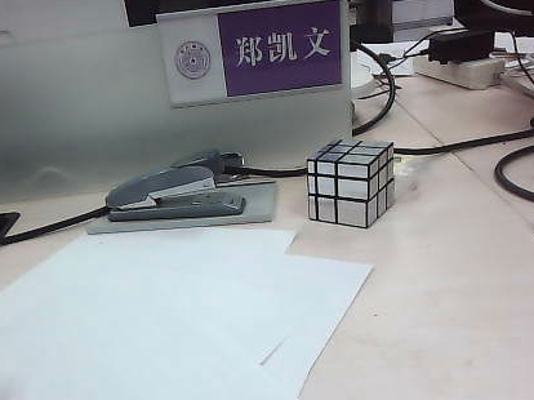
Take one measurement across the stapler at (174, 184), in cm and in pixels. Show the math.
Real size: about 5.0 cm
Opposite edges: (173, 164), (176, 218)
Size in pixels = sqrt((176 - 173)^2 + (218 - 164)^2) = 54 px
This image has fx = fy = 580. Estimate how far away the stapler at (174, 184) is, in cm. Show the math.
Distance from the camera = focal length * real size / size in pixels = 580 * 5.0 / 54 = 53.7 cm
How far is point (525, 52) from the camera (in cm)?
84.5
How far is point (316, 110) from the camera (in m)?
0.62
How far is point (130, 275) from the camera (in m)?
0.48
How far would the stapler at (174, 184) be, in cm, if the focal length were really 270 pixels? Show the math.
Distance from the camera = focal length * real size / size in pixels = 270 * 5.0 / 54 = 25.0 cm
